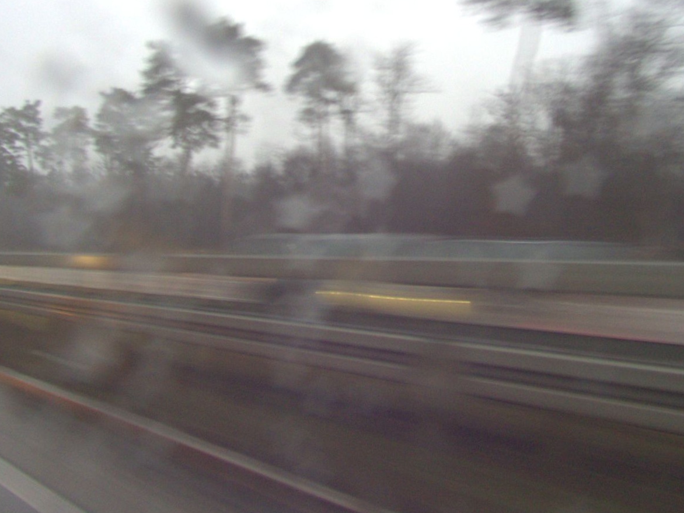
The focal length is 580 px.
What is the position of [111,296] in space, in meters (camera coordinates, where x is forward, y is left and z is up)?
(8.10, 3.20, -0.54)

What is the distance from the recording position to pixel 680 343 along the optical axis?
11.7 ft

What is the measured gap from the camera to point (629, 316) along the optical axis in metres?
3.35

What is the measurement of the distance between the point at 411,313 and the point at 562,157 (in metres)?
25.2

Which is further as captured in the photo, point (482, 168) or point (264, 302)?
point (482, 168)

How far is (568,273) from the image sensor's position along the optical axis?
3.41 m

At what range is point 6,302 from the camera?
339 inches

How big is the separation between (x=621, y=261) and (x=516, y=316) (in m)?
0.75

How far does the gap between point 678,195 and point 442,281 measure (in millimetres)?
25181

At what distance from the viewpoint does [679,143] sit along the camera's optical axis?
26.5 meters

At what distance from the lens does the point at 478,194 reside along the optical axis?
106ft

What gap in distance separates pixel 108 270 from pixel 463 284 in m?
32.6

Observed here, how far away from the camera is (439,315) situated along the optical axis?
24.9 feet

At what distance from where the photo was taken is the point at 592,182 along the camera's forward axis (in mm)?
28013

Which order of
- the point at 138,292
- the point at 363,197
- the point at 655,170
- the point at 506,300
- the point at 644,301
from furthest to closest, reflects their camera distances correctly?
the point at 655,170 → the point at 138,292 → the point at 363,197 → the point at 506,300 → the point at 644,301

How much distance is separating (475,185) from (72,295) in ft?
87.1

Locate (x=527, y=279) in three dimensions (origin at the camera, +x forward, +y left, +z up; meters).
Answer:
(3.56, -1.13, -0.13)

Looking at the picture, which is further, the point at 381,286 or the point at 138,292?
the point at 138,292

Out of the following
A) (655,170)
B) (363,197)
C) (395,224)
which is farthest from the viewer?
(655,170)

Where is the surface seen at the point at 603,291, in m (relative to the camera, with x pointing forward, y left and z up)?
(3.27, -1.46, -0.19)

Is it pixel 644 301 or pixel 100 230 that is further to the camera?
pixel 100 230

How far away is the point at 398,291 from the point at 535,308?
0.98 m

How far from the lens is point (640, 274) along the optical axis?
315 cm
